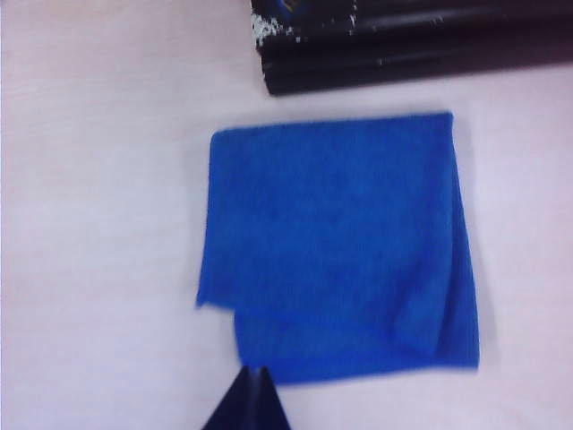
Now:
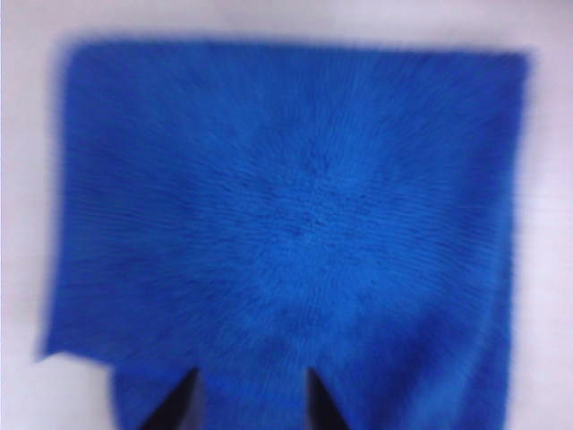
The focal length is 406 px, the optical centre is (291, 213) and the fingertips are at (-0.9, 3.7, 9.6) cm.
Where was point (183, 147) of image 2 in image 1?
[271, 180]
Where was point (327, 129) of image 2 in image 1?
[345, 163]
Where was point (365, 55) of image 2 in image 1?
[360, 123]
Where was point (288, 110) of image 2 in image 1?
[323, 155]
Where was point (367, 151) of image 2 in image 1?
[368, 172]
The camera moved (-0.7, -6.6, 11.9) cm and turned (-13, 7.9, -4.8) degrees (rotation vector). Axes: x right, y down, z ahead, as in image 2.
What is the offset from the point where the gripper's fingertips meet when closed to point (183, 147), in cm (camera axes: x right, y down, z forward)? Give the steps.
Match in image 1: (271, 180)
Lens distortion: small
Without the rotation = (271, 180) rotated by (13, -7.9, 4.8) degrees = (219, 78)
Disparity in y = 78 - 147 = -69 px
Pixels from centre = 78 - 213 = -135 px
Depth = (focal length * move down - pixels from centre * move ahead) / disparity = (406 * (-6.6) - (-135) * 11.9) / (-69) = (-2679.6 - (-1606.5)) / (-69) = -1073.1 / (-69) = 15.6 cm
Right of the camera = (x - centre x) * depth / focal length = (183 - 291) * 15.6 / 406 = -4.1 cm
Down from the camera = (y - centre y) * depth / focal length = (147 - 213) * 15.6 / 406 = -2.5 cm
Offset = (right, down, depth) - fingertips = (-4.1, -2.5, 15.6) - (-0.9, 3.7, 9.6) = (-3.2, -6.2, 6.0) cm
Between the fingers? no
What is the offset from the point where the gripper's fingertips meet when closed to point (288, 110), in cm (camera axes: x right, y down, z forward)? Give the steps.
Match in image 1: (323, 155)
Lens distortion: small
Without the rotation = (323, 155) rotated by (13, -7.9, 4.8) degrees = (276, 57)
Disparity in y = 57 - 110 = -53 px
Pixels from centre = 57 - 213 = -156 px
Depth = (focal length * move down - pixels from centre * move ahead) / disparity = (406 * (-6.6) - (-156) * 11.9) / (-53) = (-2679.6 - (-1856.4)) / (-53) = -823.2 / (-53) = 15.5 cm
Right of the camera = (x - centre x) * depth / focal length = (288 - 291) * 15.5 / 406 = -0.1 cm
Down from the camera = (y - centre y) * depth / focal length = (110 - 213) * 15.5 / 406 = -3.9 cm
Offset = (right, down, depth) - fingertips = (-0.1, -3.9, 15.5) - (-0.9, 3.7, 9.6) = (0.8, -7.6, 5.9) cm
Between the fingers? no
